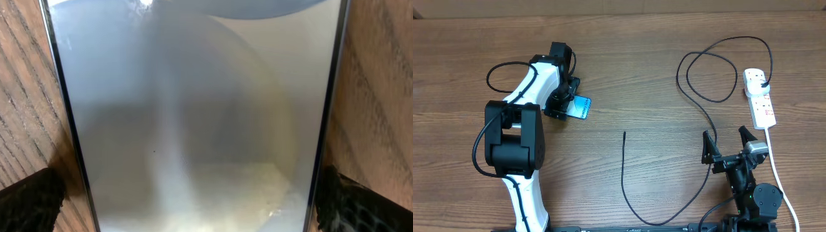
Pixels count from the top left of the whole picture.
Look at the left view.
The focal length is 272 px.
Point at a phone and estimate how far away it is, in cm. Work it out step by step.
Location: (193, 87)
Edges: (62, 87), (332, 87)
Size in pixels = 332 − 62 = 270 px
True size ≈ 8.2 cm
Distance = focal length × true size ÷ size in pixels = 272 × 8.2 ÷ 270 = 8.3 cm
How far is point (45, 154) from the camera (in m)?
0.092
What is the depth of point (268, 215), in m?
0.098
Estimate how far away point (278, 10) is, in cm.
7.1
